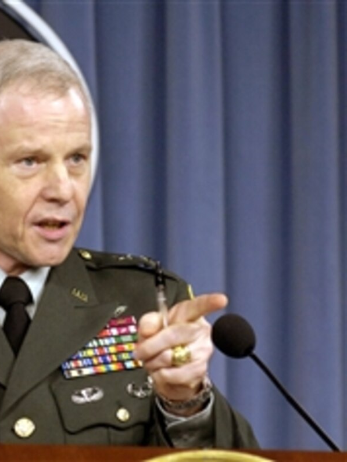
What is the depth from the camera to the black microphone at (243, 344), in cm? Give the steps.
Edges: (210, 335), (340, 450)
Physical size parallel to the image plane ≈ 19.4 cm
Size in pixels = √((340 - 210)² + (450 - 335)²) = 174 px
Focal length ≈ 3060 px
Distance from the camera = focal length × physical size / size in pixels = 3060 × 19.4 / 174 = 341.2 cm
